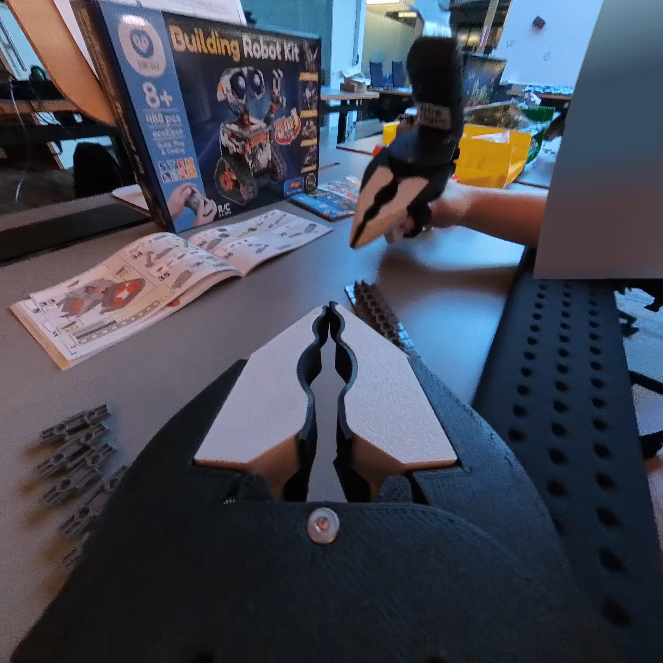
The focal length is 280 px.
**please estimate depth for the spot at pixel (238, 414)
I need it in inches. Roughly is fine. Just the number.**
3

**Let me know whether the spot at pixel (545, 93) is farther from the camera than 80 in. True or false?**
true

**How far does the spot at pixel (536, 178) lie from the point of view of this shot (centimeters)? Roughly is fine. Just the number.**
77

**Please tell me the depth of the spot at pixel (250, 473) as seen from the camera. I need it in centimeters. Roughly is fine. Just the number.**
6

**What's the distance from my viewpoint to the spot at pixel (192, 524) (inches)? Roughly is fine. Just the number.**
2

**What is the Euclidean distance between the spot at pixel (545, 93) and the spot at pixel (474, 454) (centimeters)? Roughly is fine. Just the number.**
428

